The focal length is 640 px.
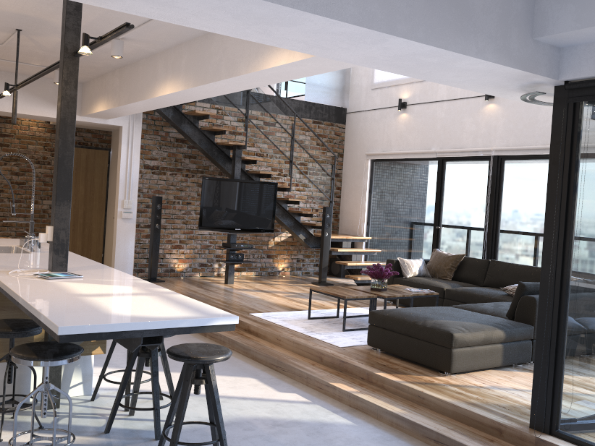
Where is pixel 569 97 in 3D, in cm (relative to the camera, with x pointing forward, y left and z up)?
(361, -155, 71)

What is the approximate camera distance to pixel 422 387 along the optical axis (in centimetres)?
457

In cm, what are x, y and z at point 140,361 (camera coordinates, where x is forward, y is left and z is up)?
(411, 100, -88)

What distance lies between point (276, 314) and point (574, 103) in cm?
424

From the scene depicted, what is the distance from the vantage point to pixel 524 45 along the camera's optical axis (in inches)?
134

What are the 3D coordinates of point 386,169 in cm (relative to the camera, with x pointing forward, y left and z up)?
(1042, -146, 87)

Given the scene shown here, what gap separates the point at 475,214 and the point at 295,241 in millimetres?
3223

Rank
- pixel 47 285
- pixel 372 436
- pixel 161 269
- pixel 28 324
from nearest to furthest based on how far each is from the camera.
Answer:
pixel 47 285 → pixel 28 324 → pixel 372 436 → pixel 161 269

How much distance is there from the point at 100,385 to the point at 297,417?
5.06 ft

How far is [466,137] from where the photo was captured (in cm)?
896

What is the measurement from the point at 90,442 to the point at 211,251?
20.7 ft

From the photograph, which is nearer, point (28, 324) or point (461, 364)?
point (28, 324)

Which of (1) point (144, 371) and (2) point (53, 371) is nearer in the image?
(2) point (53, 371)

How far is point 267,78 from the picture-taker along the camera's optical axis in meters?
5.07

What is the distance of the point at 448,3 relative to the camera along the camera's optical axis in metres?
3.08

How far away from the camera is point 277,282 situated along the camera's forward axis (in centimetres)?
985

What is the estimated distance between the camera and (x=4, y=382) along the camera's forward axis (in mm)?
3731

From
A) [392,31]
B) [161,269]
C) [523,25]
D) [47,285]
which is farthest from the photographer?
[161,269]

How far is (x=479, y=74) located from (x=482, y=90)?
0.51 metres

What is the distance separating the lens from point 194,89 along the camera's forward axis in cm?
584

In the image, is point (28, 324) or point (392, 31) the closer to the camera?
point (392, 31)

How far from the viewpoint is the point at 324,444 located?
3.93m

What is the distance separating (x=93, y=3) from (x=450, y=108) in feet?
23.7
